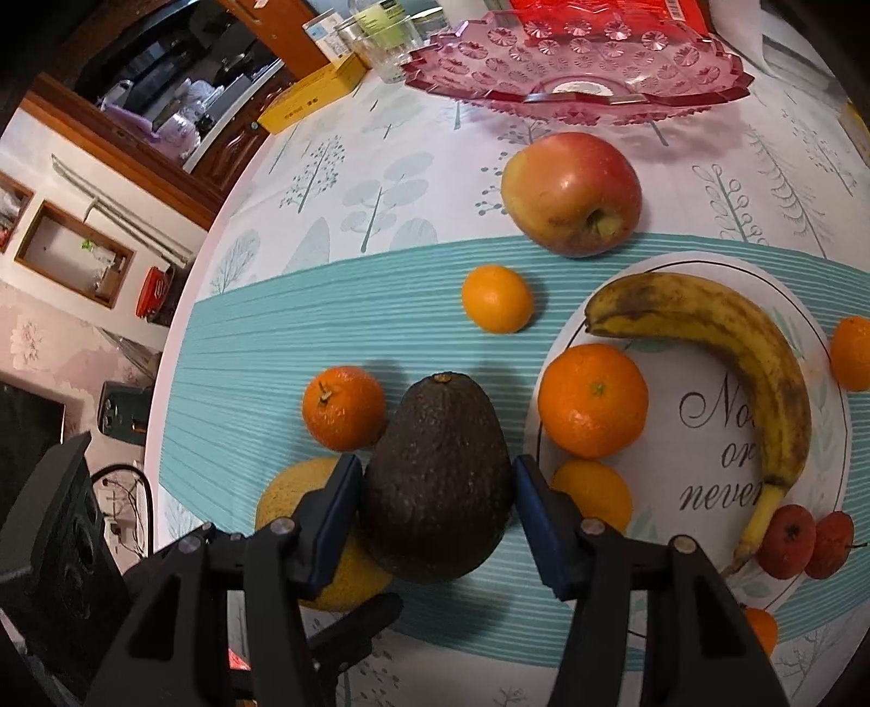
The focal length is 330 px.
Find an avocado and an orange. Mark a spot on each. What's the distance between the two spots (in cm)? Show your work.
Avocado: pixel (436, 502), depth ≈ 9.6 cm
Orange: pixel (593, 398), depth ≈ 10.9 cm
Offset across the image ≈ 6.4 cm
Depth offset = 10.9 − 9.6 = 1.3 cm
Straight-line distance = √(offset across the image² + depth offset²) = √(6.4² + 1.3²) = 6.5 cm
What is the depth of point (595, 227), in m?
0.126
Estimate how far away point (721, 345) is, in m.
0.101
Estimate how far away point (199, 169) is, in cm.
85.5
